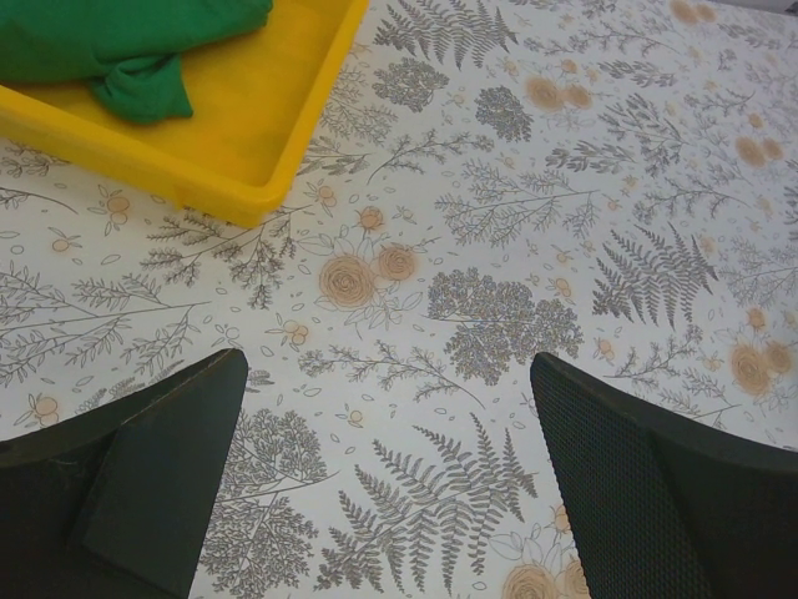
Input: To grab the green t-shirt at (122, 46), do I steer left or right?
Output: Left.
Input: How far the fingers are from the yellow tray at (226, 161)?
Output: 10.1 in.
Input: How far forward, along the gripper's axis, is the green t-shirt at (122, 46) from the tips of the jaws?
Output: 9.6 in.
